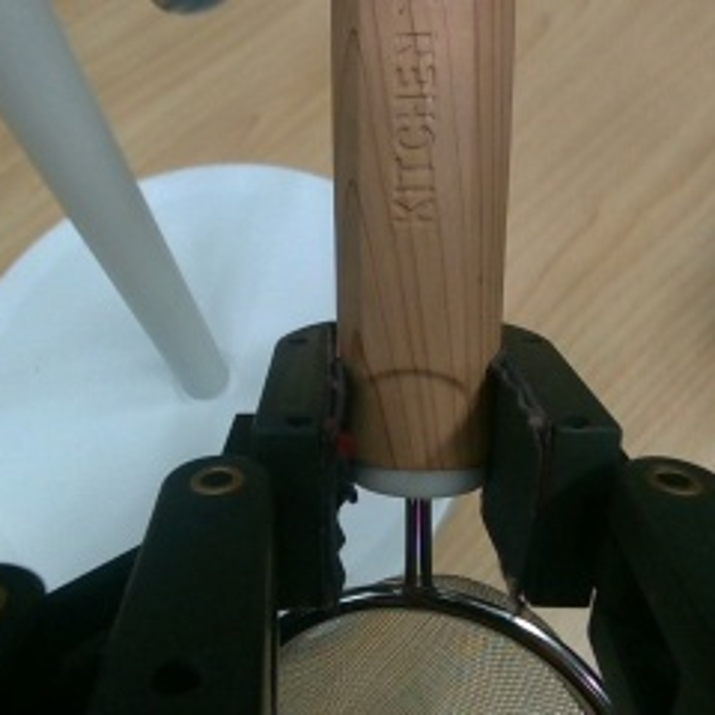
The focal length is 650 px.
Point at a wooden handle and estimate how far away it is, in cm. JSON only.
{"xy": [421, 64], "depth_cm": 8.2}
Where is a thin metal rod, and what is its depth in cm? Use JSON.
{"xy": [424, 519], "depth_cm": 9.9}
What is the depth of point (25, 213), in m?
0.302
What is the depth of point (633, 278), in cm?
27.6
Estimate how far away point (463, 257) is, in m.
0.088
